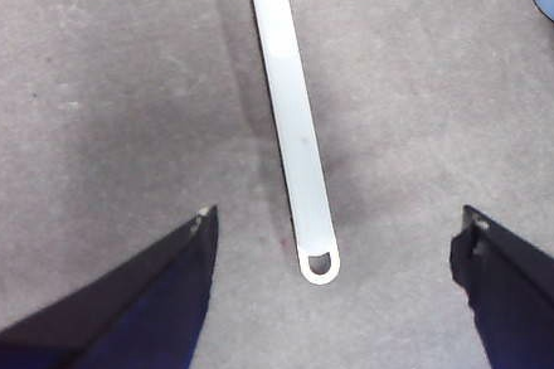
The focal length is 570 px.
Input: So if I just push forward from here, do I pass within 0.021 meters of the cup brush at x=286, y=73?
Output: no
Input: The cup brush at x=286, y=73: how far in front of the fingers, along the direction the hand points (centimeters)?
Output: about 17.7 centimeters
